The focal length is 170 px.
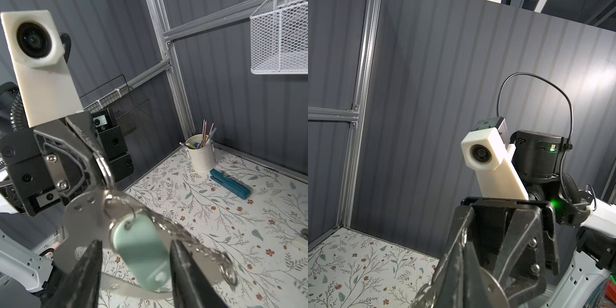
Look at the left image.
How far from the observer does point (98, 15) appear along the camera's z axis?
579mm

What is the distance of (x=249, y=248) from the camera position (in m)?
0.48

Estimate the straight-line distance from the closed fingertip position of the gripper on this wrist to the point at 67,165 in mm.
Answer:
76

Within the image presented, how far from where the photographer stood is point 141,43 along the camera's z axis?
69.2 cm

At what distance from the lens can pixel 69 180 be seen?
0.420 ft

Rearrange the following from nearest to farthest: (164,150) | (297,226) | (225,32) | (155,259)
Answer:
(155,259) < (297,226) < (225,32) < (164,150)

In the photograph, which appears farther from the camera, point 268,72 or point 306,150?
point 306,150

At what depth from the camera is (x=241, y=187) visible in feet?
1.91

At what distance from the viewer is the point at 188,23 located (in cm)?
60.9

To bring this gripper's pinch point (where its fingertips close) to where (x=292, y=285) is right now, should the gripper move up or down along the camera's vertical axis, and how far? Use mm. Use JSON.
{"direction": "down", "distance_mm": 213}

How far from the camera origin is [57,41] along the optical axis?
4.88 inches

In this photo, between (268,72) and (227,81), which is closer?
(268,72)

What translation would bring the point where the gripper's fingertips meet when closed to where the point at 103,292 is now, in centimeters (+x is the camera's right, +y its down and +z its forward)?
(-14.1, 33.5, 41.1)

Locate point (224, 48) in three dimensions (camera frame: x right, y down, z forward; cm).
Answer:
(22.1, -31.7, 57.2)

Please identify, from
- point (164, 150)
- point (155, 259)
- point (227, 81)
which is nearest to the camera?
point (155, 259)

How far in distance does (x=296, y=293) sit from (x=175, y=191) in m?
0.39

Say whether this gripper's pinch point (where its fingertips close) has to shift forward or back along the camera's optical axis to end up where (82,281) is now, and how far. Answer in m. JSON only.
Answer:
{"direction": "back", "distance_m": 0.030}

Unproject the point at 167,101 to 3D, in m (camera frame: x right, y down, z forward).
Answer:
(0.060, -0.243, 0.854)

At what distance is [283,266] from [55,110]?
55.4 centimetres

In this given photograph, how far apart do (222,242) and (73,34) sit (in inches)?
30.26

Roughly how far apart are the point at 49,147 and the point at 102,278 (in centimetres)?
17.2

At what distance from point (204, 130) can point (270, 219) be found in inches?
13.37

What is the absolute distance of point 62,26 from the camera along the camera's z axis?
1.734ft

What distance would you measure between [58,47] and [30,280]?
1.664 feet

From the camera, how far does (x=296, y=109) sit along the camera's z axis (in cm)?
51.5

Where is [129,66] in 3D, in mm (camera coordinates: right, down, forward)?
(-102, -336, 695)
